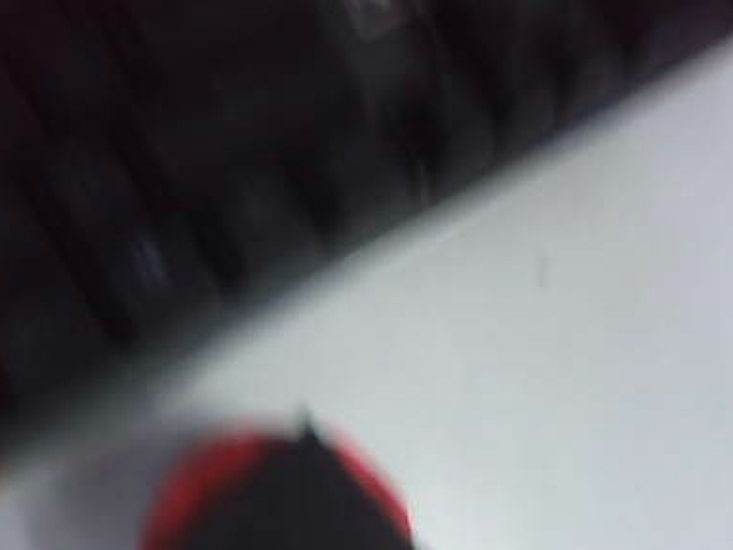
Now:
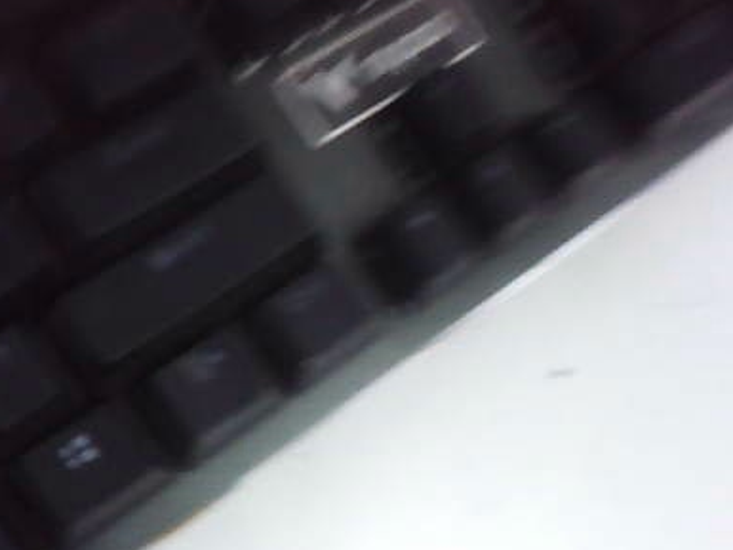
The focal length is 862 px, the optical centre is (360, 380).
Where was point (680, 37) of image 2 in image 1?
out of view
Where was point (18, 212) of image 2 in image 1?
[104, 41]
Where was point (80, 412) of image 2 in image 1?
[146, 227]
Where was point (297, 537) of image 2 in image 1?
[306, 377]
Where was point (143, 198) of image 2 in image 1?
[213, 43]
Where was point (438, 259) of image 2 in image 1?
[458, 131]
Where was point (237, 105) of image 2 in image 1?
out of view
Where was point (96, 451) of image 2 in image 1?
[160, 262]
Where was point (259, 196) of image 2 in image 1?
[311, 56]
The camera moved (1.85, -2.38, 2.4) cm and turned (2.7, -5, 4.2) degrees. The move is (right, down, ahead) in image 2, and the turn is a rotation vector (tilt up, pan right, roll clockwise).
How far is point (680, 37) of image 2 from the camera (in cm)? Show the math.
In image 1: out of view, so can't triangulate
Depth: about 17.8 cm
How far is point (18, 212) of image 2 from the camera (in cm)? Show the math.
In image 1: (104, 41)
Lens distortion: small
With the camera's turn undone = (104, 41) rotated by (-2.7, 5, -4.2) degrees = (166, 110)
Shift in x = 166 - 18 = 148 px
Pixels from centre = 166 - 360 = -194 px
Depth = (focal length * move right - pixels from centre * move ahead) / shift = (862 * 1.85 - (-194) * 2.4) / 148 = (1594.7 - (-465.6)) / 148 = 2060.3 / 148 = 13.9 cm
